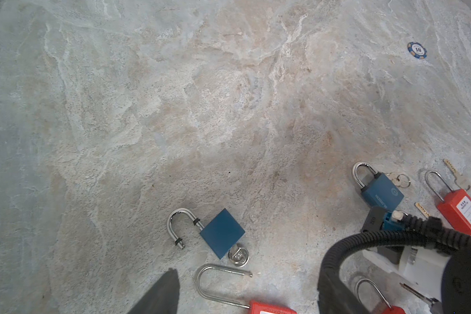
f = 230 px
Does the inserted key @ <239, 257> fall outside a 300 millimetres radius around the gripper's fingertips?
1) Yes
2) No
2) No

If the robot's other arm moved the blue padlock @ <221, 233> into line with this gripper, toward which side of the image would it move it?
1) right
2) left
1) right

